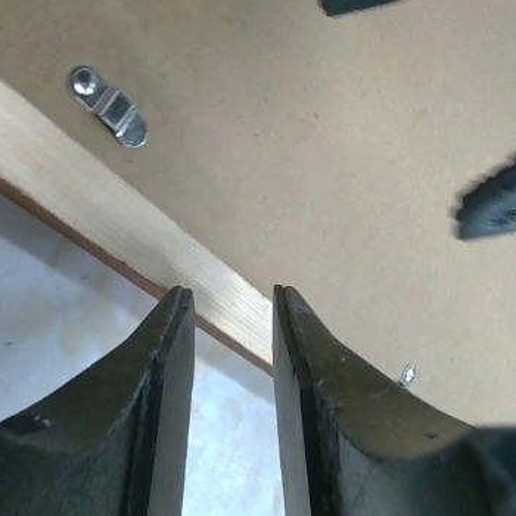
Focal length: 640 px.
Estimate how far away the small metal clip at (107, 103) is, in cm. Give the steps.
Physical span ≈ 2.3 cm
Endpoints: (73, 69), (145, 141)
Span in the image = sqrt((145 - 73)^2 + (141 - 69)^2) = 102 px
Distance = focal length * physical span / span in the image = 640 * 2.3 / 102 = 14.4 cm
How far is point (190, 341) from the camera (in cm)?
15.2
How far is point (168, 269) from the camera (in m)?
0.149
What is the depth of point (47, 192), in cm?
12.6
